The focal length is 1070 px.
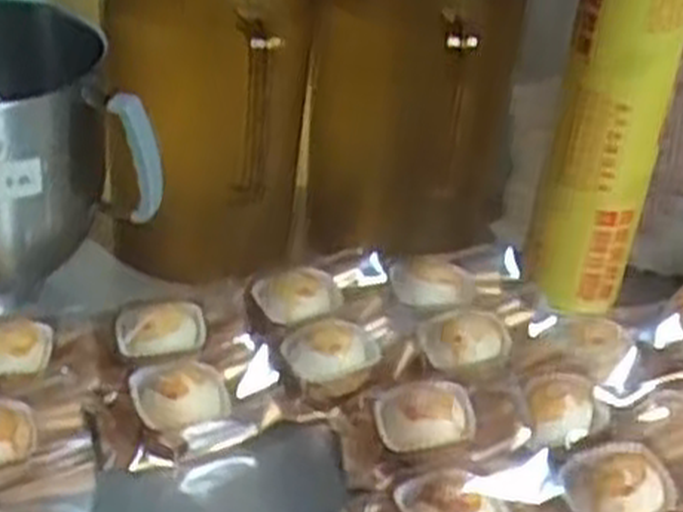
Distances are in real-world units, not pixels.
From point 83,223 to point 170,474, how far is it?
265 mm

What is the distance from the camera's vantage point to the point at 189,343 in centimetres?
84.0

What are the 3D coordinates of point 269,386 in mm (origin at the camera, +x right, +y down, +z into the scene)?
(-53, 96, 788)

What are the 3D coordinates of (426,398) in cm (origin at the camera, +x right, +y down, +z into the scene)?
(6.3, 10.5, 79.7)

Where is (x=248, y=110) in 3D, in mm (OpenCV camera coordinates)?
(-76, -120, 873)

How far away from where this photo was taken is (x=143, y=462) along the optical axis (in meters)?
0.752

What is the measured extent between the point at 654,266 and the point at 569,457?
0.364 meters

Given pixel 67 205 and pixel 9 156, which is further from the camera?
pixel 67 205

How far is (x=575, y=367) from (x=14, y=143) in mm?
471

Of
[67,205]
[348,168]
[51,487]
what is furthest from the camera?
[348,168]

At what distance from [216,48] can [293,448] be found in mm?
333

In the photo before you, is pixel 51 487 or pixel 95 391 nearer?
pixel 51 487

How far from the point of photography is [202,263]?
1021mm

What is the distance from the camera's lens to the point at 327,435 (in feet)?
2.650

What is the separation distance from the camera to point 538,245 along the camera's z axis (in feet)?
3.434

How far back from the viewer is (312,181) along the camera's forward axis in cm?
107.8

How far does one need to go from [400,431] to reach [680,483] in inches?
7.54

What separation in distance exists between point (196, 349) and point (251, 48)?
0.240 meters

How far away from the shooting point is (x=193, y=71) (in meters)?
0.912

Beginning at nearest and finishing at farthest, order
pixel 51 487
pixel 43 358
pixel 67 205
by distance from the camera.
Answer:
pixel 51 487, pixel 43 358, pixel 67 205

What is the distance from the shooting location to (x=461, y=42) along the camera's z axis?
0.900m

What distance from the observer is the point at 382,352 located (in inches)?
33.91

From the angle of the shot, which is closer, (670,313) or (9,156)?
(9,156)
